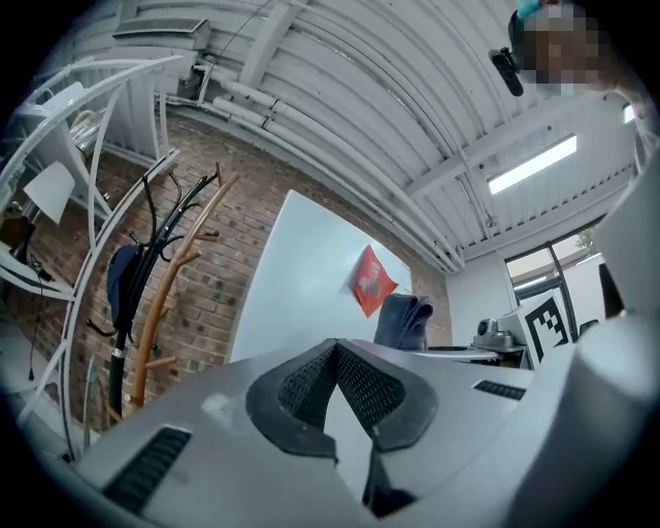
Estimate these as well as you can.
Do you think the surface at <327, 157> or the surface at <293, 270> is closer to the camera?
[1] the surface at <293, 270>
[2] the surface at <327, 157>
1
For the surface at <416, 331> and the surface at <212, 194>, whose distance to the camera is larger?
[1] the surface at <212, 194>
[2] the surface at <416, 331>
1
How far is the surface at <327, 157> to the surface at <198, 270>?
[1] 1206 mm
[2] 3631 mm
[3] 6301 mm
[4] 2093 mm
1
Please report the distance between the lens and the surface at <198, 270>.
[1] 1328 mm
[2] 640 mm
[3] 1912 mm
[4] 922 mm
2
